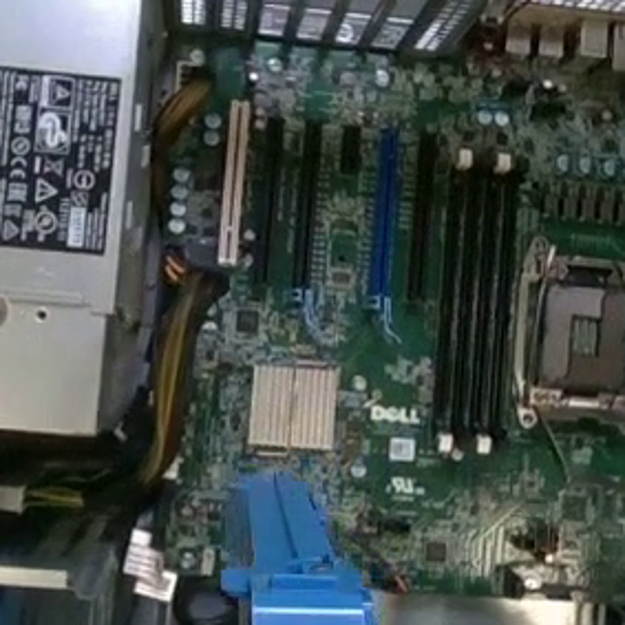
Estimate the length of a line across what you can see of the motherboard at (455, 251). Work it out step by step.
True span: about 28.7 cm
Opposite edges: (441, 589), (464, 58)
Span in pixels = sqrt((464 - 441)^2 + (589 - 58)^2) = 531 px
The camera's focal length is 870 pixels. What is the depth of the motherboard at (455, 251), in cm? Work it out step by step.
Depth = focal length * true span / span in pixels = 870 * 28.7 / 531 = 47.0 cm
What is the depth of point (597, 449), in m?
0.470
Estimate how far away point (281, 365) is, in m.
0.460
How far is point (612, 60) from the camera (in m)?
0.451
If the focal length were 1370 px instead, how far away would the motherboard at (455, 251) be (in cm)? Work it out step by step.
Depth = focal length * true span / span in pixels = 1370 * 28.7 / 531 = 74.0 cm
